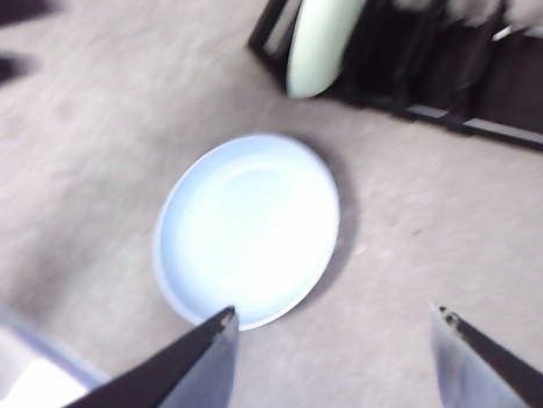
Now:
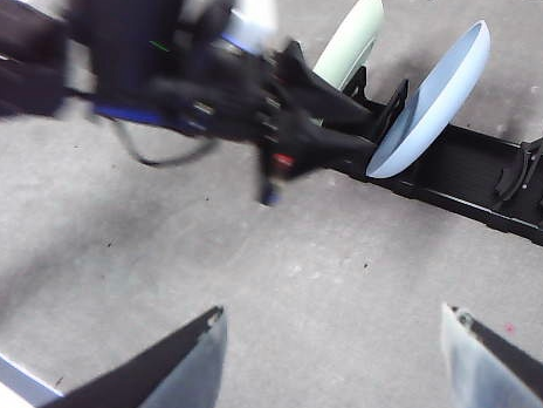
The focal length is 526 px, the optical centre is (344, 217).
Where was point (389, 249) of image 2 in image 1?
[444, 208]
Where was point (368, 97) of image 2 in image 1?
[403, 3]
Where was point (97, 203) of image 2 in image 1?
[128, 185]
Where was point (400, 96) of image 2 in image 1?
[439, 3]
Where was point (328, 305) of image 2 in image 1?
[377, 286]
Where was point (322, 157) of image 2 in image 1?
moved
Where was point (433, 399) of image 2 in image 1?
hidden
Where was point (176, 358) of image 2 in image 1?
on the gripper
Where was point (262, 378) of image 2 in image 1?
[313, 375]
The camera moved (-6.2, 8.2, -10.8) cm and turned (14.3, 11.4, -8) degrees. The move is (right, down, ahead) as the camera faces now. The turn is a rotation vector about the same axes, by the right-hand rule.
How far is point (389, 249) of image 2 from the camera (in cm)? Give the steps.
In image 1: (444, 208)
Lens distortion: small
Without the rotation = (444, 208) rotated by (-14.3, -11.4, 8) degrees = (330, 348)
Disparity in y = 348 − 249 = 99 px
Pixels from centre = 348 − 217 = 131 px
Depth = (focal length × move down − pixels from centre × move ahead) / disparity = (526 × 8.2 − 131 × (-10.8)) / 99 = (4313.2 − (-1414.8)) / 99 = 5728 / 99 = 57.9 cm
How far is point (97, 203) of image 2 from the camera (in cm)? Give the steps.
In image 1: (128, 185)
Lens distortion: small
Without the rotation = (128, 185) rotated by (-14.3, -11.4, 8) degrees = (-12, 280)
Disparity in x = -12 − 97 = -109 px
Pixels from centre = -12 − 344 = -356 px
Depth = (focal length × move right − pixels from centre × move ahead) / disparity = (526 × (-6.2) − (-356) × (-10.8)) / (-109) = (-3261.2 − 3844.8) / (-109) = -7106 / (-109) = 65.2 cm
